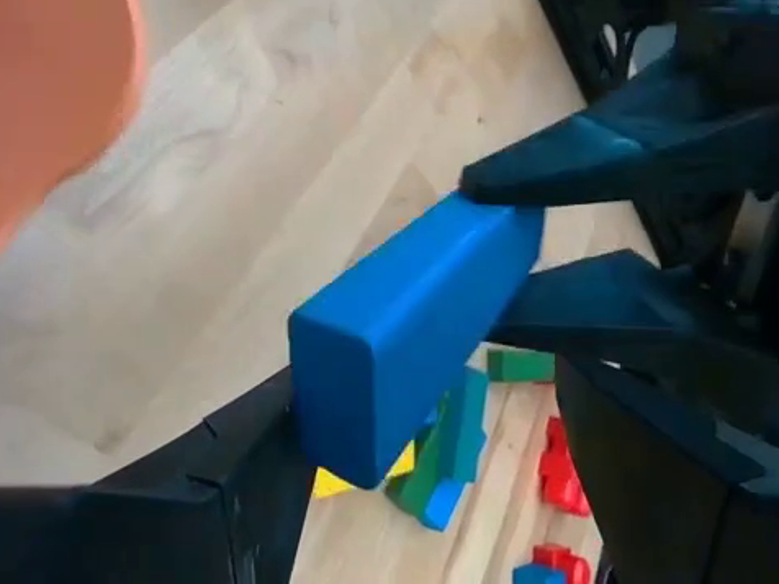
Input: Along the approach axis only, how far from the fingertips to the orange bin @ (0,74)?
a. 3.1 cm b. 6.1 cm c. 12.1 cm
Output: b
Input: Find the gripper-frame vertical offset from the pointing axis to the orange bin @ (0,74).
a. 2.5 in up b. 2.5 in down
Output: a
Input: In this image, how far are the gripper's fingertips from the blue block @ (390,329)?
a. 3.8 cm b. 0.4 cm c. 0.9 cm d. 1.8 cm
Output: a
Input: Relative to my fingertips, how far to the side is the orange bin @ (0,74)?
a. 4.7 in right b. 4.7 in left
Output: b
